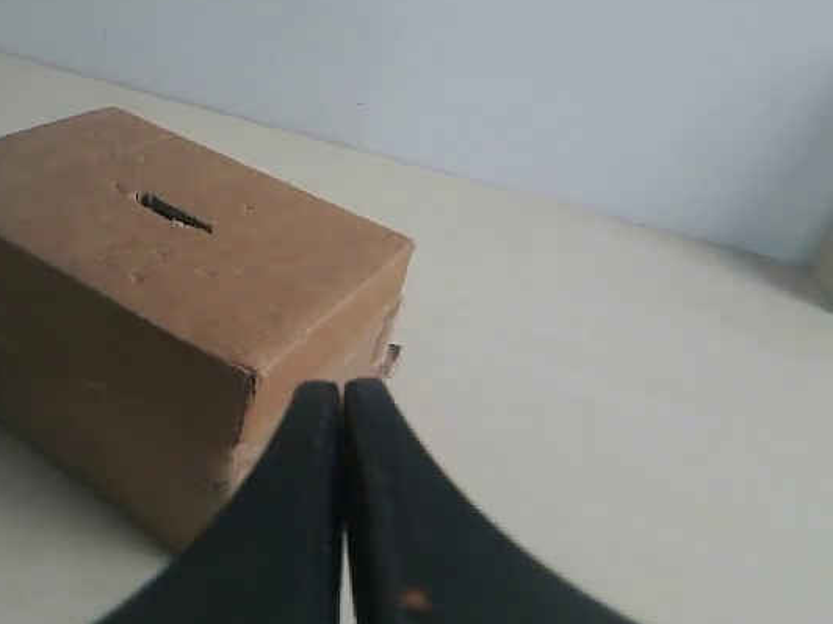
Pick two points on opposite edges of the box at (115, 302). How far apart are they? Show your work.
True size ≈ 16.1 cm
Endpoints: (19, 436), (222, 156)
Apparent size = sqrt((222 - 19)^2 + (436 - 156)^2) = 346 px
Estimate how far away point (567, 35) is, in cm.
62.9
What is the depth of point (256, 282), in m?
0.304
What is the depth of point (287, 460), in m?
0.091
